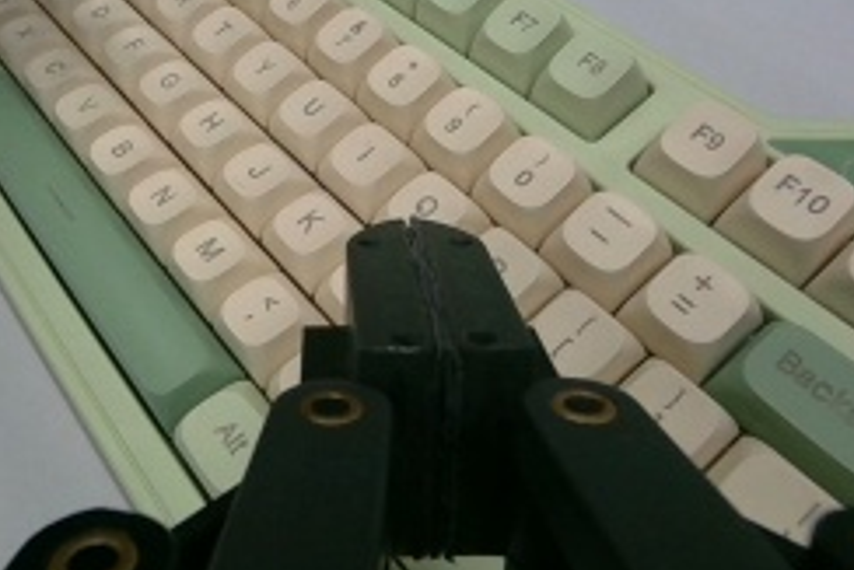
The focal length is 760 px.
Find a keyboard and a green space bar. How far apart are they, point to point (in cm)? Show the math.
Keyboard: at (225, 68), depth ~ 18.6 cm
Green space bar: at (176, 361), depth ~ 14.3 cm
Gap in the image plane ~ 6.5 cm
Depth gap = 18.6 - 14.3 = 4.3 cm
Total distance = sqrt(gap in the image plane**2 + depth gap**2) = sqrt(6.5**2 + 4.3**2) = 7.8 cm
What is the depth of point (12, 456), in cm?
16.6
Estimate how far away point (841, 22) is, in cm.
20.3
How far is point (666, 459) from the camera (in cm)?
6.0
